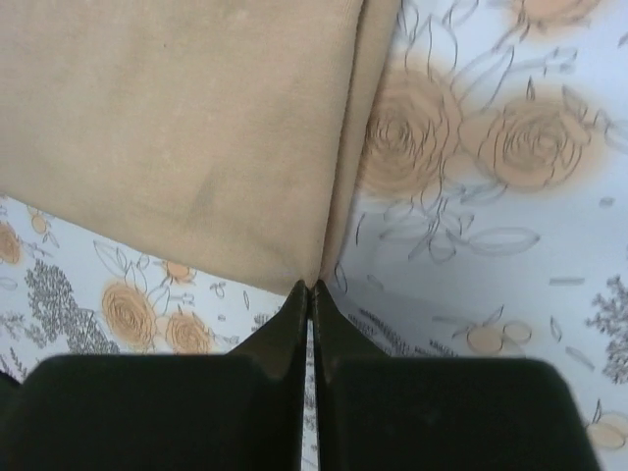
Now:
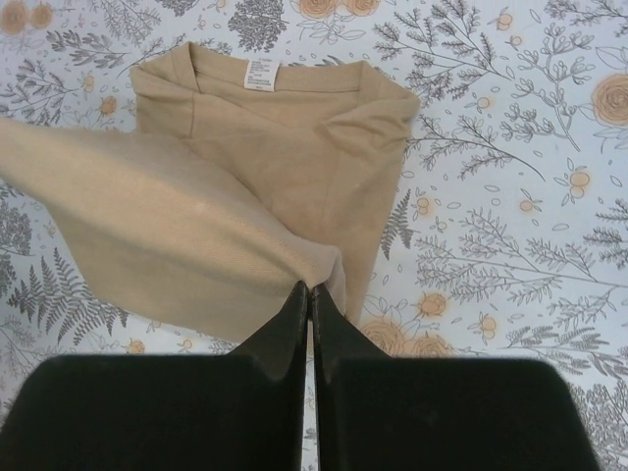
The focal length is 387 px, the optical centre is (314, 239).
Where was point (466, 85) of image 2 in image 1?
out of view
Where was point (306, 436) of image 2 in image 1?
moved
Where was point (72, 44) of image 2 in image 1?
out of view
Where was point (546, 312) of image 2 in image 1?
out of view
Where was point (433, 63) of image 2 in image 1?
out of view
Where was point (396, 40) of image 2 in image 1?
out of view
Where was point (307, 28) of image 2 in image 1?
out of view
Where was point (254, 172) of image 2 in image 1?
out of view
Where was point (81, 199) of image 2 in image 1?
out of view
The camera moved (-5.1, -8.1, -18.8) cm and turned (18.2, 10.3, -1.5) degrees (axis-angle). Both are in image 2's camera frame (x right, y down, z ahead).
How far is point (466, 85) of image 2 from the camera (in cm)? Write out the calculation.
Match in image 1: out of view, so can't triangulate
Depth by eye ≈ 31.3 cm
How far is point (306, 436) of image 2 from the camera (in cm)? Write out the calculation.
Match in image 1: it moved, so can't triangulate
Depth by eye ≈ 6.8 cm
